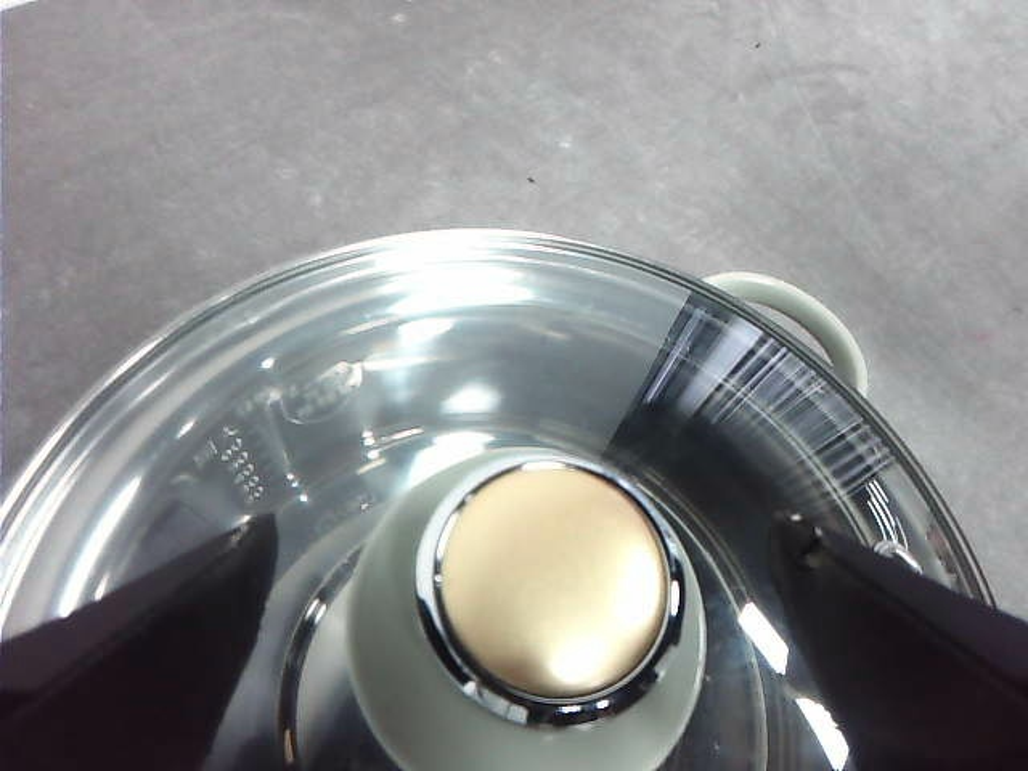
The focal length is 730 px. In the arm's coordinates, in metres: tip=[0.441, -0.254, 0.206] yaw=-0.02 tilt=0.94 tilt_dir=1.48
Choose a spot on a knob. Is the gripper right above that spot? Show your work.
Knob: pixel (554, 587)
Spot straight below the gripper: (525, 533)
Offset right in the image ≈ 0.005 m
Offset up in the image ≈ -0.010 m
Image right, in the arm's axes = (cos(yaw), sin(yaw)) = (cos(-0.02), sin(-0.02)) = (1.000, -0.020)
Image up, in the arm's axes = (-sin(yaw), cos(yaw)) = (0.020, 1.000)
Move = offset right × image right + offset up × image up = 0.005 × (1.000, -0.020) + (-0.010) × (0.020, 1.000) = (0.005, -0.010) m
New position = tip + move = (0.441, -0.254) + (0.005, -0.010) = (0.446, -0.264) m
Distance to move = √(0.005² + (-0.010)²) = 0.011 m
Lined up (within 0.02 m)? 0.011 < 0.02, so yes
